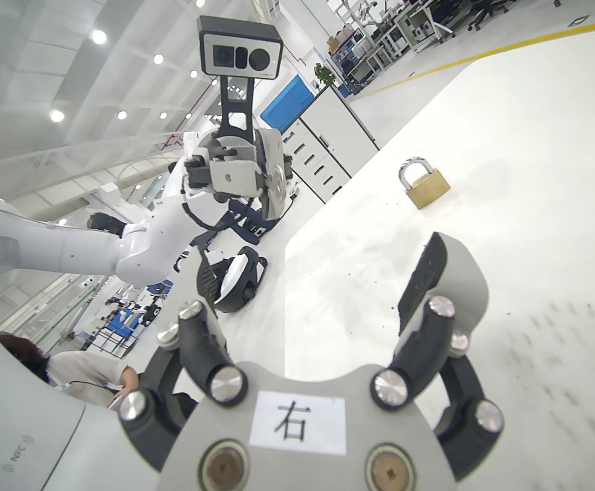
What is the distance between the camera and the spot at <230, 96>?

Approx. 22.8 cm

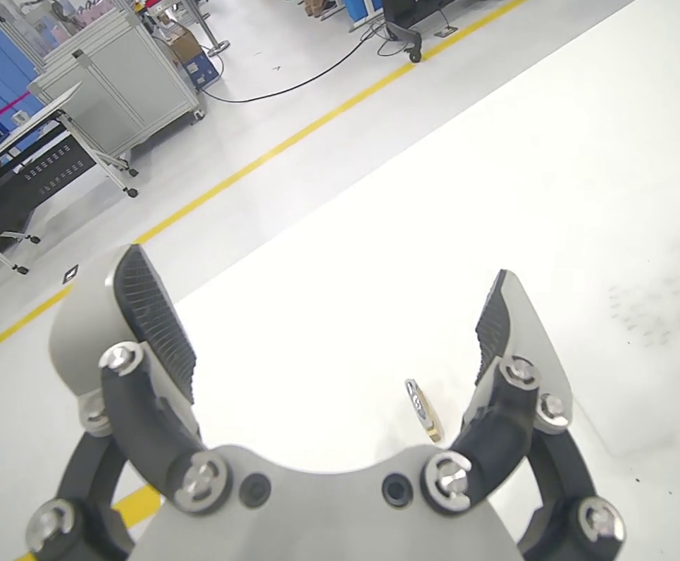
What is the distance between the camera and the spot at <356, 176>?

Approx. 160.8 cm

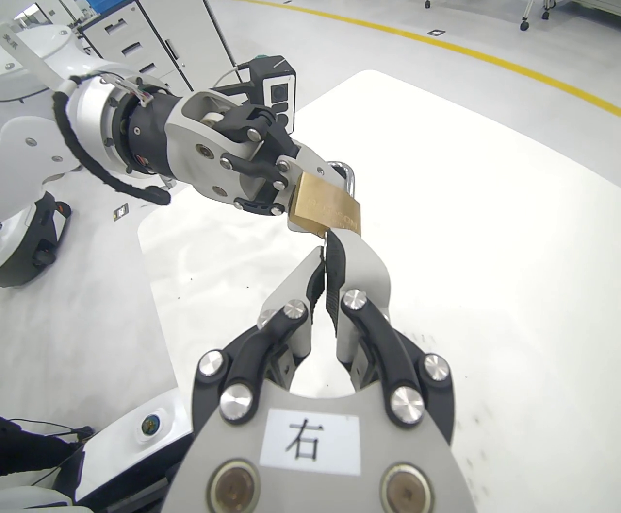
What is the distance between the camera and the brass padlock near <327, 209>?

Approx. 15.7 cm

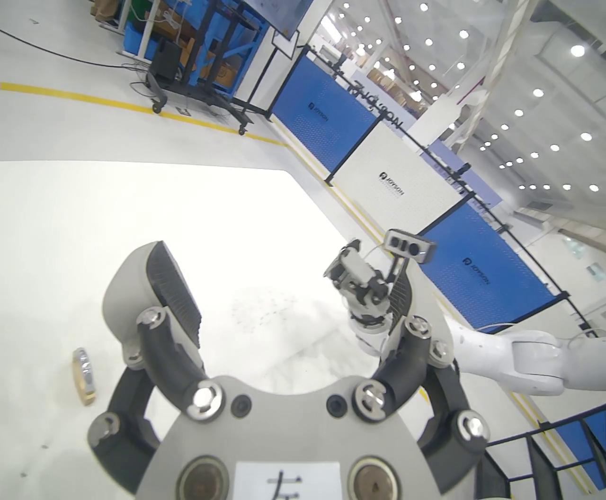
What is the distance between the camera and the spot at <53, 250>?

Approx. 24.9 cm

